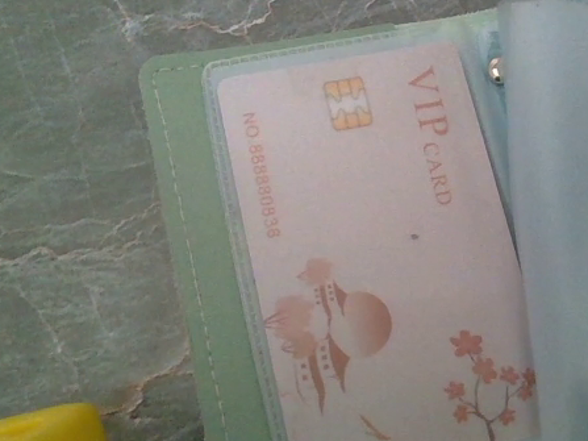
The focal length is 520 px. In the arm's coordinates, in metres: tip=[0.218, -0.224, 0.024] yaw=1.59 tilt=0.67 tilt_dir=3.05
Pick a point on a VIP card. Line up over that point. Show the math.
VIP card: at (374, 275)
Spot straight below the gripper: (350, 409)
Offset right in the picture ≈ 0.006 m
Offset up in the picture ≈ 0.027 m
Picture right, in the arm's axes = (cos(yaw), sin(yaw)) = (cos(1.59), sin(1.59)) = (-0.019, 1.000)
Picture up, in the arm's axes = (-sin(yaw), cos(yaw)) = (-1.000, -0.019)
Move = offset right × picture right + offset up × picture up = 0.006 × (-0.019, 1.000) + 0.027 × (-1.000, -0.019) = (-0.027, 0.005) m
Target = tip + move = (0.218, -0.224) + (-0.027, 0.005) = (0.191, -0.219) m
Distance to move = √((-0.027)² + 0.005²) = 0.027 m
Already lined up (within 0.02 m)? 0.027 ≥ 0.02, so no
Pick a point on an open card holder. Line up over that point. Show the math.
Open card holder: at (225, 303)
Spot straight below the gripper: (350, 409)
Offset right in the picture ≈ -0.026 m
Offset up in the picture ≈ 0.021 m
Picture right, in the arm's axes = (cos(yaw), sin(yaw)) = (cos(1.59), sin(1.59)) = (-0.019, 1.000)
Picture up, in the arm's axes = (-sin(yaw), cos(yaw)) = (-1.000, -0.019)
Move = offset right × picture right + offset up × picture up = -0.026 × (-0.019, 1.000) + 0.021 × (-1.000, -0.019) = (-0.021, -0.026) m
Target = tip + move = (0.218, -0.224) + (-0.021, -0.026) = (0.197, -0.250) m
Distance to move = √((-0.021)² + (-0.026)²) = 0.033 m
Already lined up (within 0.02 m)? 0.033 ≥ 0.02, so no
